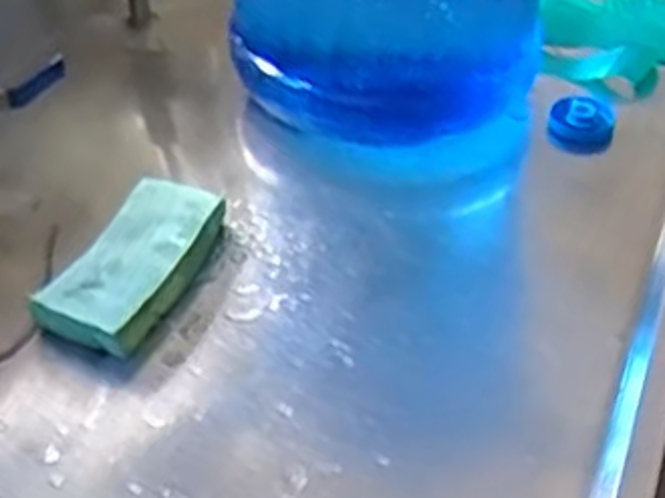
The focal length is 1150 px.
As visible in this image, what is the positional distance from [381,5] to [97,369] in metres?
0.394

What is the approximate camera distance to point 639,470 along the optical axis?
662 mm

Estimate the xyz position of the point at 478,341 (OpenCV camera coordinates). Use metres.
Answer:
(0.098, 0.062, 0.766)

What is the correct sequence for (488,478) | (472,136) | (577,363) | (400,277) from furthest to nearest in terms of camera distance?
(472,136) > (400,277) > (577,363) > (488,478)

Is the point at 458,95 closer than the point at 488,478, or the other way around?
the point at 488,478

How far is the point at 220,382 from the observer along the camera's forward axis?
74.1cm

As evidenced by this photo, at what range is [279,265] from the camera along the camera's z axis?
0.826m

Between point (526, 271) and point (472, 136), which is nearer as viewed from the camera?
point (526, 271)

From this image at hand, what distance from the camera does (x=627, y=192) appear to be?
2.967 feet

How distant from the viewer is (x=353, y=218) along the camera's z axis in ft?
2.841

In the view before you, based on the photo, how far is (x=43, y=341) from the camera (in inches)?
30.68

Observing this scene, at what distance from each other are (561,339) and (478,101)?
10.39 inches

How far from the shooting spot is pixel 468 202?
0.916 m

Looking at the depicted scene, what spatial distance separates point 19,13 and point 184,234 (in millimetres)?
368

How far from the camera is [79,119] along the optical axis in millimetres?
1032

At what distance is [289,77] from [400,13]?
0.119 metres

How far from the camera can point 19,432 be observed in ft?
2.336

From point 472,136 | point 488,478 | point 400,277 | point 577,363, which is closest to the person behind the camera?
point 488,478

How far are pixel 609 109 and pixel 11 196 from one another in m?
0.480

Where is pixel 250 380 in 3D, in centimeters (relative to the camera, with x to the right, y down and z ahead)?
(-5.0, 8.2, 74.1)

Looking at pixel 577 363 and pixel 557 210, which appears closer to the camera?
pixel 577 363

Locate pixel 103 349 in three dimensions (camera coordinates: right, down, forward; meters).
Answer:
(-0.142, 0.064, 0.758)

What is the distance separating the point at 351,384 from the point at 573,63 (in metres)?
0.457
